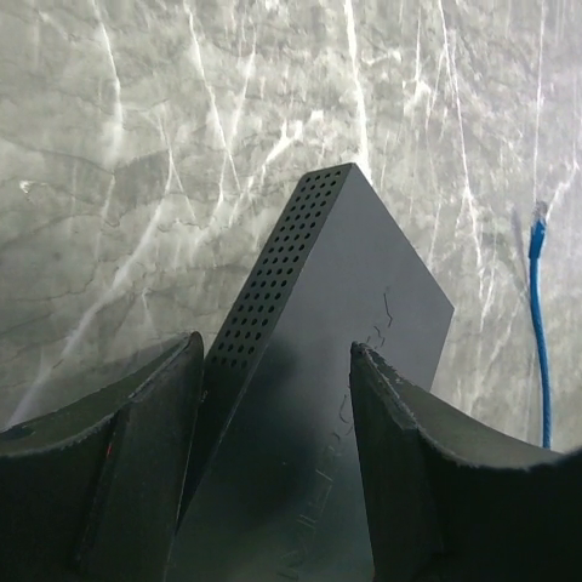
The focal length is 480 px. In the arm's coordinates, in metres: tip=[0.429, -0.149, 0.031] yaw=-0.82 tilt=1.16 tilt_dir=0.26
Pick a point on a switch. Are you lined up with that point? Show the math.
Switch: at (334, 327)
Spot straight below the gripper: (275, 350)
Error right in the image ≈ 0.025 m
Error up in the image ≈ 0.007 m
Image right, in the arm's axes = (cos(yaw), sin(yaw)) = (cos(-0.82), sin(-0.82)) = (0.682, -0.731)
Image up, in the arm's axes = (-sin(yaw), cos(yaw)) = (0.731, 0.682)
Move = error right * image right + error up * image up = 0.025 * (0.682, -0.731) + 0.007 * (0.731, 0.682) = (0.022, -0.014) m
Goal = tip + move = (0.429, -0.149) + (0.022, -0.014) = (0.451, -0.163) m
Distance to move = sqrt(0.022^2 + (-0.014)^2) = 0.026 m
Lined up (within 0.02 m)? 0.026 >= 0.02, so no
